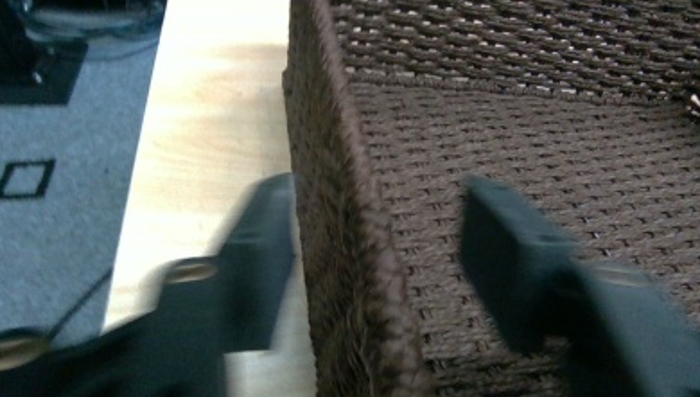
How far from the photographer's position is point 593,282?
0.066 meters

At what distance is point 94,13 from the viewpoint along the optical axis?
1287mm

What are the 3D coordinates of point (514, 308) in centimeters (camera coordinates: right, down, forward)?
(3.3, 2.2, 7.9)

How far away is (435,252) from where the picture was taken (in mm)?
222

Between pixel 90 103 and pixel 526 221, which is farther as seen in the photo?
pixel 90 103

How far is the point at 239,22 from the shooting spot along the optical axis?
0.349 metres

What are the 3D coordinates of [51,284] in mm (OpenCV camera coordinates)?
(-606, 175, 775)

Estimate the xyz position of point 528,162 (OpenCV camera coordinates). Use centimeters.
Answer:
(12.9, -2.6, 28.4)

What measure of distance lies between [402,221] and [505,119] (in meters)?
0.145

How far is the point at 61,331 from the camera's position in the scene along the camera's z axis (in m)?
0.727

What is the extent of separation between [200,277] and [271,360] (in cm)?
12.6

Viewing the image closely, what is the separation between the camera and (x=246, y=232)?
0.248ft

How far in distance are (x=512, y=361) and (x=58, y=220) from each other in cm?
99.7

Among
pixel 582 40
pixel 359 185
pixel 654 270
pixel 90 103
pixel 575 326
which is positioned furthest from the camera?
pixel 90 103

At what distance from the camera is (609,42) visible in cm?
31.1

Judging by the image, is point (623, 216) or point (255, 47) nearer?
point (623, 216)

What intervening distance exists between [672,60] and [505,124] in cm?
16.3

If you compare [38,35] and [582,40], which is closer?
[582,40]

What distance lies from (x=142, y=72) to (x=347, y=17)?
1171 mm

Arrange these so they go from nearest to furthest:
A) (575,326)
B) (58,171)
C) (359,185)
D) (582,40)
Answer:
(575,326) < (359,185) < (582,40) < (58,171)

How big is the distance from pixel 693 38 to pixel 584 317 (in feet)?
1.239

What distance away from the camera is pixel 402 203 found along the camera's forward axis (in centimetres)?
23.9

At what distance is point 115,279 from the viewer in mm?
187
